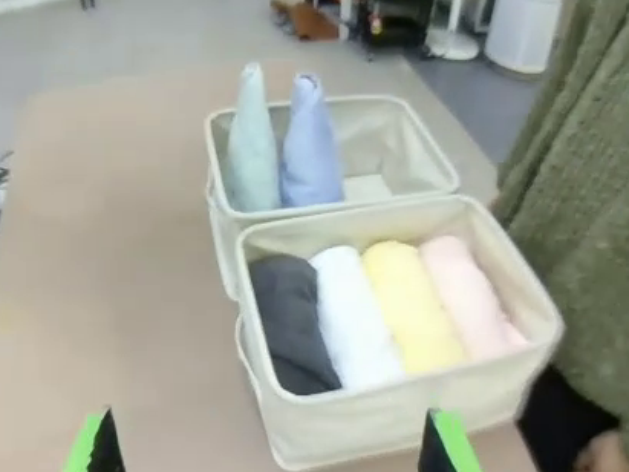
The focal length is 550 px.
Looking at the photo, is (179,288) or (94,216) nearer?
(179,288)

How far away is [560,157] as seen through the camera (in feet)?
1.890

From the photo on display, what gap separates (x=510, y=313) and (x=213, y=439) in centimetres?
33.9

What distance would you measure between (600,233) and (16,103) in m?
2.937

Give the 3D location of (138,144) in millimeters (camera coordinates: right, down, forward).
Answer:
(-293, -156, 898)

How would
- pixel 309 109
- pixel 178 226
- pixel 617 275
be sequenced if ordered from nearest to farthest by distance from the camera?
1. pixel 617 275
2. pixel 309 109
3. pixel 178 226

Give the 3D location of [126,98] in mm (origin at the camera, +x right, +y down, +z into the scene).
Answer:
(-355, -267, 1005)

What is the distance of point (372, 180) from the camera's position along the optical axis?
844mm

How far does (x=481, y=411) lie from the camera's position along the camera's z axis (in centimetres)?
53.1

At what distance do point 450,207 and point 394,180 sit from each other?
7.67 inches

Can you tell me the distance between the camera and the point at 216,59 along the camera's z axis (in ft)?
9.908

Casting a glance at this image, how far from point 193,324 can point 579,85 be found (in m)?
0.521

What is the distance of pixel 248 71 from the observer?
67.4 centimetres

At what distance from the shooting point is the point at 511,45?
301.9 centimetres

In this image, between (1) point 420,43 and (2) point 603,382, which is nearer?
(2) point 603,382

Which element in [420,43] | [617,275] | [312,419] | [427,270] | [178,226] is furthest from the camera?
[420,43]

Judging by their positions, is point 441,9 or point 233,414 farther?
point 441,9

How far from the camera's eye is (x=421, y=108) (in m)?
2.728

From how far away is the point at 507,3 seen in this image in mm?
2897

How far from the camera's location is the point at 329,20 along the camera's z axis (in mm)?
3419

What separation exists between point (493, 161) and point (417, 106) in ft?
1.692

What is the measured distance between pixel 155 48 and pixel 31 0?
1.562m

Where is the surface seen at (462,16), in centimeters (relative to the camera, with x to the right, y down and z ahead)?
(96.9, -140.9, 331.5)
